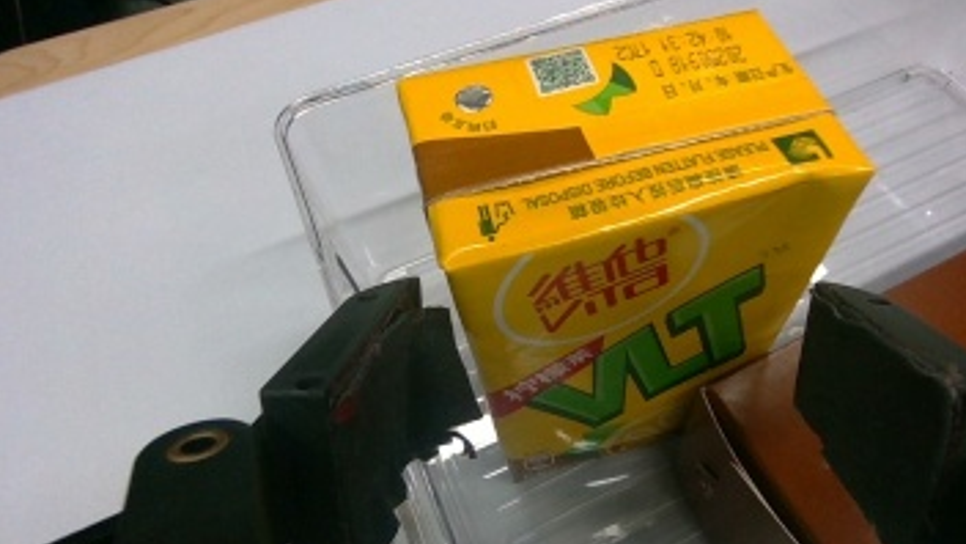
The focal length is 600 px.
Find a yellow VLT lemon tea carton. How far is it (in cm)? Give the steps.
Pixel: (646, 168)
Edge pixels: (449, 280), (871, 171)
Span in the image = sqrt((871 - 449)^2 + (280 - 171)^2) = 436 px
Real span ≈ 6.2 cm
Depth = focal length * real span / span in the image = 600 * 6.2 / 436 = 8.5 cm
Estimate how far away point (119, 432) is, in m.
0.186
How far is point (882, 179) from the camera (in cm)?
23.1
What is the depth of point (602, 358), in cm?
11.1
